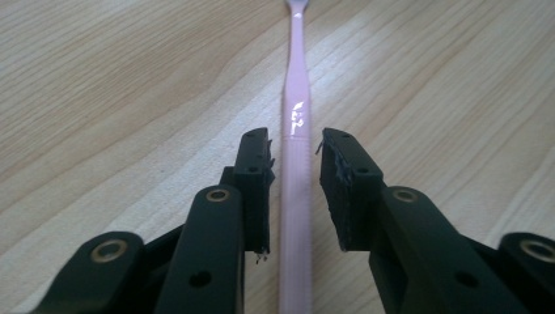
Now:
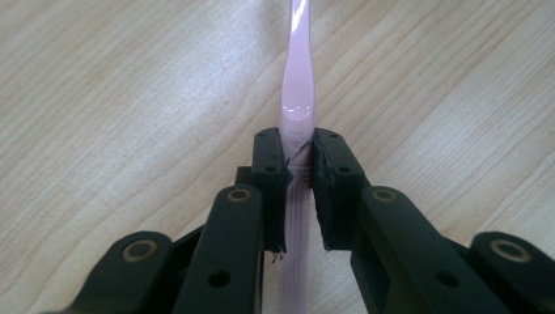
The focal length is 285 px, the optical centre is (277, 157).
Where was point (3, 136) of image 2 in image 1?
out of view
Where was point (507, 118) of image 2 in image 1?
[496, 106]
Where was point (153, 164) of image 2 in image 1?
[117, 130]
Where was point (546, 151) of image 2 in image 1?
[548, 142]
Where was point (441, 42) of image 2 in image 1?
[415, 36]
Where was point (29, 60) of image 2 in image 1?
[16, 28]
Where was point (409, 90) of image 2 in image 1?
[388, 75]
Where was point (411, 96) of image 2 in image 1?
[391, 80]
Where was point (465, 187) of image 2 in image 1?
[466, 176]
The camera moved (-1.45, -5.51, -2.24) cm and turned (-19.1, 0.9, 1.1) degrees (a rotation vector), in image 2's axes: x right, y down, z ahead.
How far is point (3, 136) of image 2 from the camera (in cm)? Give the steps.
Same point in image 1: out of view, so can't triangulate
Depth by eye ~ 13.0 cm
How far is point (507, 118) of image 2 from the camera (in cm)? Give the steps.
Same point in image 1: (496, 106)
Lens distortion: small
With the camera's turn undone = (496, 106) rotated by (19.1, -0.9, -1.1) degrees = (515, -6)
Disparity in y = -6 - 118 = -124 px
Pixels from centre = -6 - 157 = -163 px
Depth = (focal length * move down - pixels from centre * move ahead) / disparity = (285 * (-5.51) - (-163) * (-2.24)) / (-124) = (-1570.35 - 365.12) / (-124) = -1935.47 / (-124) = 15.6 cm
